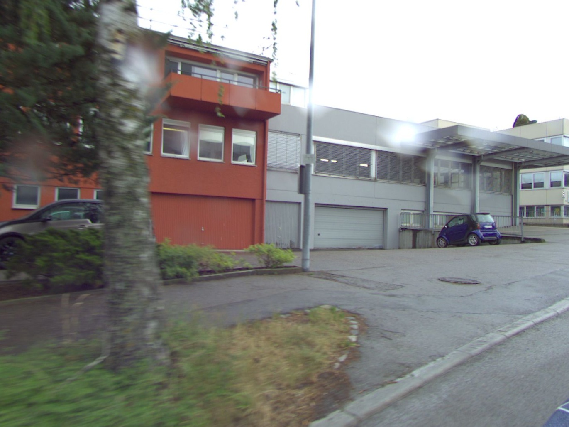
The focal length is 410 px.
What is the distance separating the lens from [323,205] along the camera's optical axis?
23.9 meters

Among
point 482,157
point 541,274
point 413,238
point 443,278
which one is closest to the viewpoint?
point 443,278

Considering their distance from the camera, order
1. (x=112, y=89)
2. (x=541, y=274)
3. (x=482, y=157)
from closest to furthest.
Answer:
(x=112, y=89) < (x=541, y=274) < (x=482, y=157)

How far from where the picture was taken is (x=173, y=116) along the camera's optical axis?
18386 millimetres

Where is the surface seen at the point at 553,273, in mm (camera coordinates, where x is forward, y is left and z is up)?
(9737, -5831, -1245)

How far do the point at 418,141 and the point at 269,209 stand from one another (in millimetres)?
11319

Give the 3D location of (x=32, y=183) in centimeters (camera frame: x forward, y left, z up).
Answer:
(1546, 1006, 115)

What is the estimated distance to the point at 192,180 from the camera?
18871 millimetres

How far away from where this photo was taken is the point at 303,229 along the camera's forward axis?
22888 mm

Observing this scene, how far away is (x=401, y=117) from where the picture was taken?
26878mm

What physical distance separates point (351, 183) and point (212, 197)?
8985 millimetres

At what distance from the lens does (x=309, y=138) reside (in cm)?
2330

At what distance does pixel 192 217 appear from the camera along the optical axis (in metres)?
19.0

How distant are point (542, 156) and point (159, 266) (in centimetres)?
3189

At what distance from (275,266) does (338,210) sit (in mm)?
16047

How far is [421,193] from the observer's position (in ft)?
90.6

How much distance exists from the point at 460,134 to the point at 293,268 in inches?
778

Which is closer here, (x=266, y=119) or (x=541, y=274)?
(x=541, y=274)

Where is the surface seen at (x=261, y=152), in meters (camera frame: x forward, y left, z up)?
(20.76, 1.21, 2.96)

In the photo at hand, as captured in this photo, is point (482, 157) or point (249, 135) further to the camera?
point (482, 157)

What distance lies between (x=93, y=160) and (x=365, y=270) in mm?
6127

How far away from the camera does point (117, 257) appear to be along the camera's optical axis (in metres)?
6.08

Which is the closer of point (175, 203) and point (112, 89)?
point (112, 89)
